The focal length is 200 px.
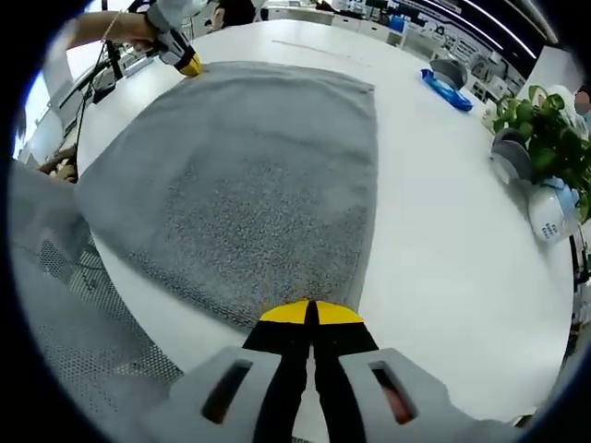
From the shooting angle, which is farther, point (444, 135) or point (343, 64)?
point (343, 64)

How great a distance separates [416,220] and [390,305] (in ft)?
0.27

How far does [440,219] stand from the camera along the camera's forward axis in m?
0.17

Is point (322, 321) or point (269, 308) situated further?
point (269, 308)

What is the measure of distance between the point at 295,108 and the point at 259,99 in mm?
49

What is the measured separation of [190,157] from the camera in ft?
0.49

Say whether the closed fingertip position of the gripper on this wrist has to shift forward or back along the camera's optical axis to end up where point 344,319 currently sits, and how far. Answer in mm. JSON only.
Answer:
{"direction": "back", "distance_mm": 44}

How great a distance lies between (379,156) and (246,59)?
1.128 ft

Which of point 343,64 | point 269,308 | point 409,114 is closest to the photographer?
point 269,308

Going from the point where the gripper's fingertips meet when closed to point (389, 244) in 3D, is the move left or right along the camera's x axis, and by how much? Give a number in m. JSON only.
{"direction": "right", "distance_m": 0.056}

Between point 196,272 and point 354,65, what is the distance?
1.499 feet

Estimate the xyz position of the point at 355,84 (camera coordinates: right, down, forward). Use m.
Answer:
(0.083, -0.217, 0.263)

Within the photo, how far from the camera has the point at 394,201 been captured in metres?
0.17

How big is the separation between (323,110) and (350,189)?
0.12 m

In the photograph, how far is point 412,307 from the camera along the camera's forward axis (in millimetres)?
124

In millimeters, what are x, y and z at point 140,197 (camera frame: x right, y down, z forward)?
(-146, -16, 127)

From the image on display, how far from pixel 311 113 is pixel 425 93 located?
33.8 cm

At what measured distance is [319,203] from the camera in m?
0.15

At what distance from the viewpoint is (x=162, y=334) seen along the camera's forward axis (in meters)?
0.09

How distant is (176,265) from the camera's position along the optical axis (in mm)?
113

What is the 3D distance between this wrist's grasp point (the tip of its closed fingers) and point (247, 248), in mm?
61

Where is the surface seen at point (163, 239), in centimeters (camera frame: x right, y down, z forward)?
(-10.7, 1.8, 11.8)

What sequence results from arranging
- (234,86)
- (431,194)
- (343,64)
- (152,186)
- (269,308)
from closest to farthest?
(269,308) → (152,186) → (431,194) → (234,86) → (343,64)

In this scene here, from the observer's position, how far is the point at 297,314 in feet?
0.29

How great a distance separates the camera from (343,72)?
0.959 ft

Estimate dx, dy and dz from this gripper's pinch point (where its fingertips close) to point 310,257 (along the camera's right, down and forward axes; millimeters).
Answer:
(-8, -26, 3)

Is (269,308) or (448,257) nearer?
(269,308)
